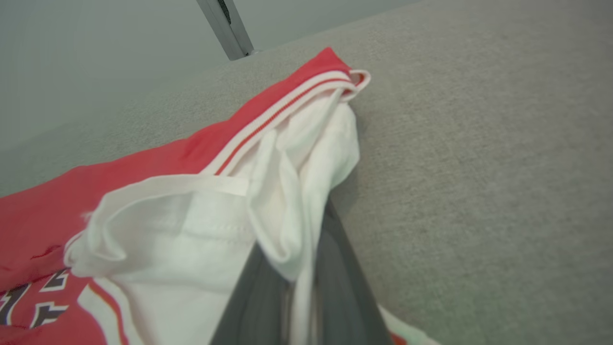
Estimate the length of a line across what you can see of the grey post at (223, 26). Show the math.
Real size ≈ 6.5 cm
Endpoints: (214, 32), (240, 18)
Size in pixels = sqrt((240 - 214)^2 + (32 - 18)^2) = 30 px
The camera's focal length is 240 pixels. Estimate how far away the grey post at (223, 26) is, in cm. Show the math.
Depth = focal length * real size / size in pixels = 240 * 6.5 / 30 = 52.0 cm
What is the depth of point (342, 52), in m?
0.204
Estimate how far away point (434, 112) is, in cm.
13.3
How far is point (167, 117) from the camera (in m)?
0.214
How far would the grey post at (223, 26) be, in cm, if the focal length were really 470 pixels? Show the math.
Depth = focal length * real size / size in pixels = 470 * 6.5 / 30 = 101.8 cm
